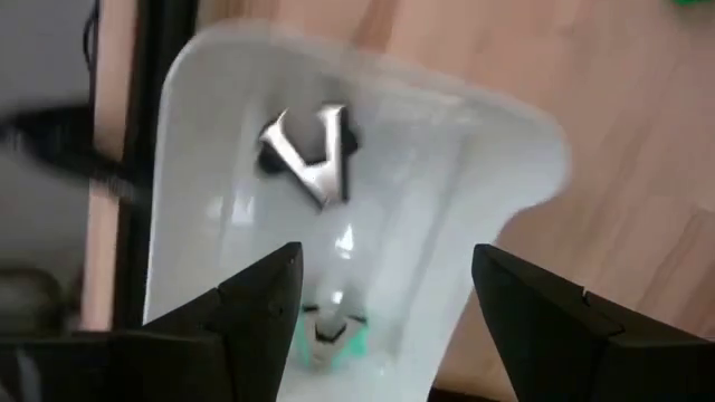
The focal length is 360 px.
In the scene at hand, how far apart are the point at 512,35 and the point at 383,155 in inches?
3.55

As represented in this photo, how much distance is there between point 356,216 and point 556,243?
4.95 inches

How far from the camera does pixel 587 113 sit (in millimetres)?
199

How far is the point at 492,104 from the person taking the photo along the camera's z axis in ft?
0.641

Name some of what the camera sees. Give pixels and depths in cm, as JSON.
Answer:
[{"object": "bin", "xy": [491, 156], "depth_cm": 20.5}, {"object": "silver stapler remover", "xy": [318, 175], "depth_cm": 19.4}]

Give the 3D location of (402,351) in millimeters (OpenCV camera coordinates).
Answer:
(28, 96, 236)

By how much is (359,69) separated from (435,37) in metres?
0.042

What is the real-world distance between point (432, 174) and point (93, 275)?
0.206 m

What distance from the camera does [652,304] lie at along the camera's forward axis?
24.1 cm

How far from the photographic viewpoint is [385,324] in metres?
0.236

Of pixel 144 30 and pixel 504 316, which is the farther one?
pixel 144 30

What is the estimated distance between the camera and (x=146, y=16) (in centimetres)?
16.1

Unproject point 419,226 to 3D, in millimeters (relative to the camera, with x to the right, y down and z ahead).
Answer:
(35, 13, 215)

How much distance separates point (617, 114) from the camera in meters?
0.200

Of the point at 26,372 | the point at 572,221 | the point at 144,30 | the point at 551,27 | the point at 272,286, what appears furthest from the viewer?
the point at 572,221

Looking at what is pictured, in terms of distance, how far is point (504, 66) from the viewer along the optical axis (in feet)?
0.621

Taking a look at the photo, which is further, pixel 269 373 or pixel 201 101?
pixel 201 101

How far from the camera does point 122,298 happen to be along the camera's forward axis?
0.685 feet
